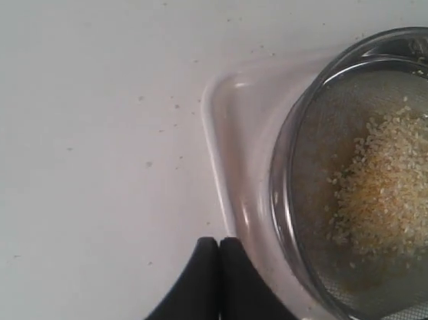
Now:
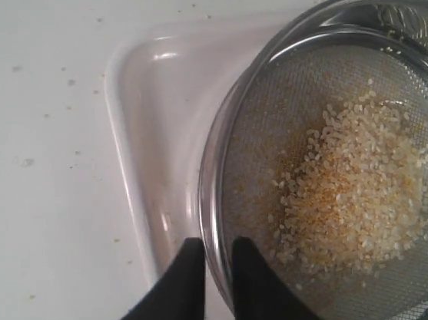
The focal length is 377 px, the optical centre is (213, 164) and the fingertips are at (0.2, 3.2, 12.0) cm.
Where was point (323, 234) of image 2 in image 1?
[371, 221]
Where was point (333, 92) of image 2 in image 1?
[374, 108]
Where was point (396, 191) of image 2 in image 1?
out of view
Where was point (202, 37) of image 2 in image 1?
[270, 69]
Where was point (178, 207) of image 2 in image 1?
[253, 198]
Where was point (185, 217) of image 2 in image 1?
[259, 206]
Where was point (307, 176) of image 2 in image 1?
[355, 174]
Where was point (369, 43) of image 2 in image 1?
[402, 68]
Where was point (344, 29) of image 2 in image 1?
[381, 58]
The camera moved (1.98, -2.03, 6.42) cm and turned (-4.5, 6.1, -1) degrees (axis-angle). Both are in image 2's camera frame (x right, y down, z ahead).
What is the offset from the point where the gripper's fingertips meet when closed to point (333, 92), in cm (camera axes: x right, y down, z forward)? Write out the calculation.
In image 1: (374, 108)
Lens distortion: small
Corrected for the turn = (374, 108) rotated by (4.5, -6.1, 1) degrees = (332, 83)
Shift in y = 83 − 92 = -9 px, too small to triangulate
Depth by eye ≈ 22.5 cm
Right of the camera = (x − centre x) × depth / focal length = (333 − 213) × 22.5 / 377 = 7.2 cm
Down from the camera = (y − centre y) × depth / focal length = (92 − 164) × 22.5 / 377 = -4.3 cm
Offset = (right, down, depth) − fingertips = (7.2, -4.3, 22.5) − (0.2, 3.2, 12.0) = (7.0, -7.5, 10.5) cm
Would the fingertips close on that exact spot? no
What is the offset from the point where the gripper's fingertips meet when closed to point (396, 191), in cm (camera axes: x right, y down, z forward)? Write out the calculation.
In image 1: out of view, so can't triangulate
Depth by eye ≈ 23.0 cm
Right of the camera = (x − centre x) × depth / focal length = (396 − 213) × 23.0 / 377 = 11.2 cm
Down from the camera = (y − centre y) × depth / focal length = (191 − 164) × 23.0 / 377 = 1.6 cm
Offset = (right, down, depth) − fingertips = (11.2, 1.6, 23.0) − (0.2, 3.2, 12.0) = (11.0, -1.6, 11.0) cm
Would the fingertips close on that exact spot? no
